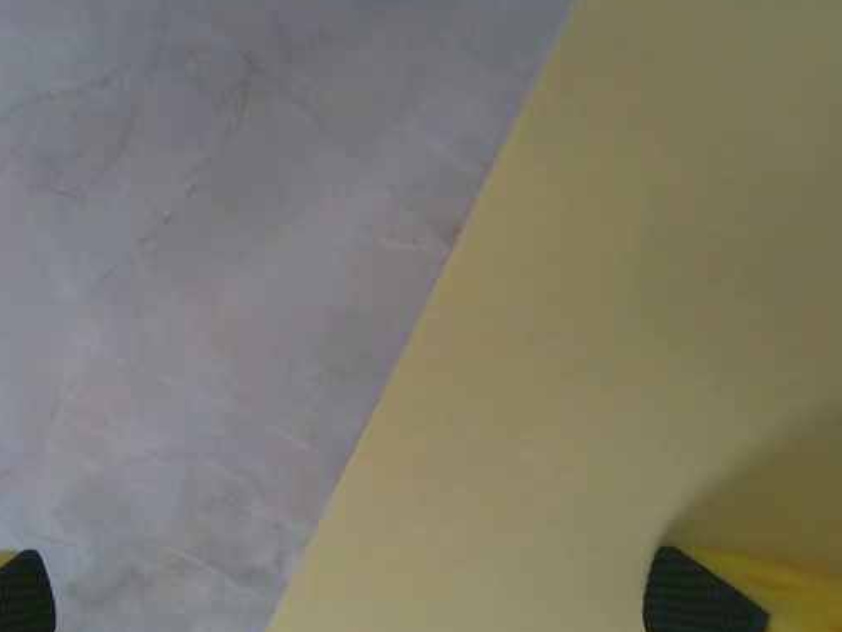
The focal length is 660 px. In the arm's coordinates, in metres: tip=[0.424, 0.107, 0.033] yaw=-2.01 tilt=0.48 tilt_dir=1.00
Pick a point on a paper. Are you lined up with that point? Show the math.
Paper: pixel (614, 366)
Spot straight below the gripper: (404, 500)
Gap right in the image ≈ 0.028 m
Gap up in the image ≈ 0.031 m
Image right, in the arm's axes = (cos(yaw), sin(yaw)) = (cos(-2.01), sin(-2.01)) = (-0.425, -0.905)
Image up, in the arm's axes = (-sin(yaw), cos(yaw)) = (0.905, -0.425)
Move = gap right * image right + gap up * image up = 0.028 * (-0.425, -0.905) + 0.031 * (0.905, -0.425) = (0.016, -0.039) m
Target = tip + move = (0.424, 0.107) + (0.016, -0.039) = (0.440, 0.068) m
Distance to move = sqrt(0.016^2 + (-0.039)^2) = 0.042 m
Lined up (within 0.02 m)? 0.042 >= 0.02, so no
